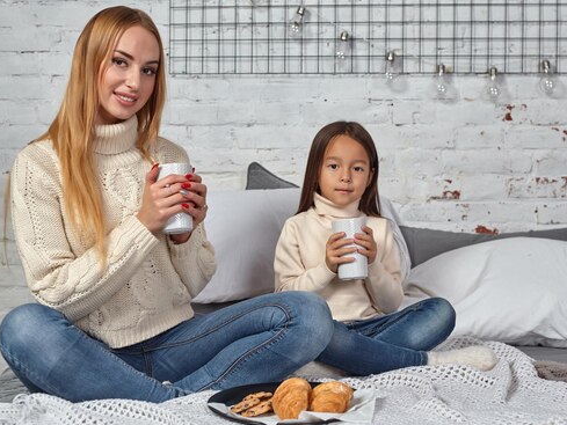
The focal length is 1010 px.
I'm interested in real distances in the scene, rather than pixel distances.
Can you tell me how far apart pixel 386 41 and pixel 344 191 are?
765mm

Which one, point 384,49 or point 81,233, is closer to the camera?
point 81,233

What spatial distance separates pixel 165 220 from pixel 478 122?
1.38 metres

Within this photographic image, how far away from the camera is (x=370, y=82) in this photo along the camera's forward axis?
2.89 m

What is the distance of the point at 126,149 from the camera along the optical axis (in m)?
2.01

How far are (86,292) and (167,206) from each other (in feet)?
0.74

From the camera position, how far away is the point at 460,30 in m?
2.86

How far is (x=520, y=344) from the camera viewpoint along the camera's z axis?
2.38 metres

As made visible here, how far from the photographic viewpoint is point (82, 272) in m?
1.78

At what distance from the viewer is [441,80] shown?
2.86 m

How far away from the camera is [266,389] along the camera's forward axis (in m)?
1.69

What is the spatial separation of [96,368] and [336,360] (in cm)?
47

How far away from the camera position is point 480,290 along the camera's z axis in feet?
7.86

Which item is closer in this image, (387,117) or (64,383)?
(64,383)

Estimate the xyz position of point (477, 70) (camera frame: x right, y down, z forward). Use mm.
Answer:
(551, -406, 2861)

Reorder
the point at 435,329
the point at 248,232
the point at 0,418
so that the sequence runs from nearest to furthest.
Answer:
the point at 0,418 < the point at 435,329 < the point at 248,232

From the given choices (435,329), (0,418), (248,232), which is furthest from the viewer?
(248,232)

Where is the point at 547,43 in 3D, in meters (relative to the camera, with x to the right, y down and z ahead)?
(0.75, -0.48, 2.84)

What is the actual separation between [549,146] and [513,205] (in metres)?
0.20

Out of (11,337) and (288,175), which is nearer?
(11,337)

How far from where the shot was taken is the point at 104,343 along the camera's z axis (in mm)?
1893

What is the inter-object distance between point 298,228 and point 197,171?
2.52 ft

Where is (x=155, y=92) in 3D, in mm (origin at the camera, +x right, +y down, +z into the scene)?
(-256, -242, 2032)
